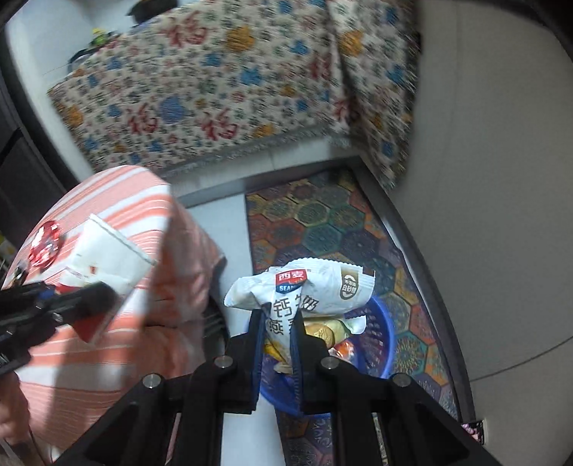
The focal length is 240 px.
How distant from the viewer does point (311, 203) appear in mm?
912

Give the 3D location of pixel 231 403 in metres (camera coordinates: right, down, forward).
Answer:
(-0.017, 0.053, 0.058)

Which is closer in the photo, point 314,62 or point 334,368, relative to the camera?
point 334,368

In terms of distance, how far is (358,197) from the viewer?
90.0cm

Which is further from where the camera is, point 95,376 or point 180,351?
point 180,351

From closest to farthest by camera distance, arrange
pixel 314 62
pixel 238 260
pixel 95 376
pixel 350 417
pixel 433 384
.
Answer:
pixel 350 417, pixel 95 376, pixel 433 384, pixel 314 62, pixel 238 260

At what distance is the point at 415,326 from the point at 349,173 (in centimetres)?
69.1

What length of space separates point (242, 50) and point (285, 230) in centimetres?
62.7

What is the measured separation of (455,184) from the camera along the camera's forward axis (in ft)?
1.26

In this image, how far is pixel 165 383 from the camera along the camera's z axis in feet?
0.20

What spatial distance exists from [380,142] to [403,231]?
0.917 ft

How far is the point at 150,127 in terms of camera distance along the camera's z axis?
64.7cm

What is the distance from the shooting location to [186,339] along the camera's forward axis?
12.33 inches

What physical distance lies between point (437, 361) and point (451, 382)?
80 mm

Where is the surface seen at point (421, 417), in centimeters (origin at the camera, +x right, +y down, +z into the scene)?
(4.2, 5.3, 4.6)

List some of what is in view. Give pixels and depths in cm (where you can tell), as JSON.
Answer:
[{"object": "white snack wrapper", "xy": [303, 292]}, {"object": "striped cushion", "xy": [134, 219], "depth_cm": 28.1}]

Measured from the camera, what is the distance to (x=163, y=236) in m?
0.27

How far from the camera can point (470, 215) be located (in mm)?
359
